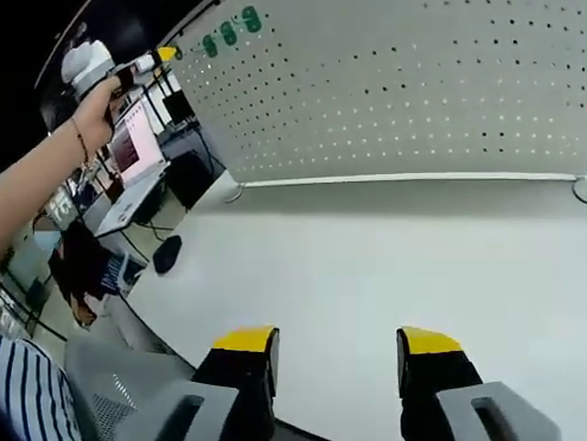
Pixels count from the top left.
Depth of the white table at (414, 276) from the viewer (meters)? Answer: Approx. 0.247 m
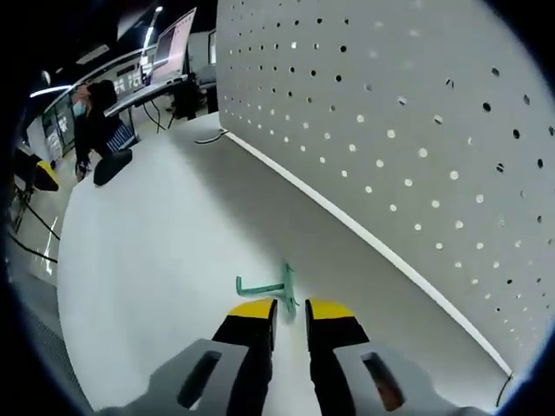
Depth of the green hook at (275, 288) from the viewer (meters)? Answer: Approx. 0.130 m
